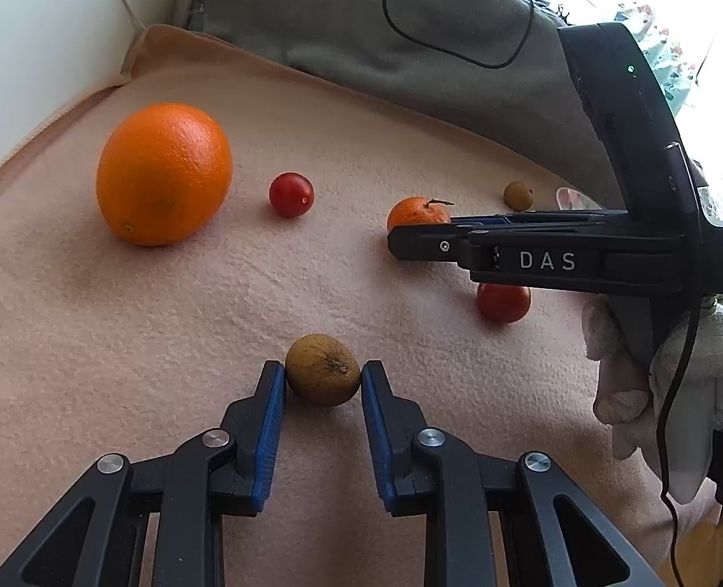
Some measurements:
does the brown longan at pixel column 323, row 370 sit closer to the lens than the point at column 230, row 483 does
no

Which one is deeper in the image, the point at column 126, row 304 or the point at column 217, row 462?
the point at column 126, row 304

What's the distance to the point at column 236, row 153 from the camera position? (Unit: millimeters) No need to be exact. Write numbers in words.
two hundred six millimetres

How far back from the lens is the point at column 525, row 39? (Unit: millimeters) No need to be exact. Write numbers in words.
two hundred sixty-two millimetres

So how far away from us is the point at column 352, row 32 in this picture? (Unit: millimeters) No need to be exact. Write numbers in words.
two hundred seventy-nine millimetres

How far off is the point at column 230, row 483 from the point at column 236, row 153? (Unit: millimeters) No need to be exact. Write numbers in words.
two hundred millimetres

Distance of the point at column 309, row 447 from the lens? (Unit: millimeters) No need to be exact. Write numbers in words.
one hundred fifteen millimetres

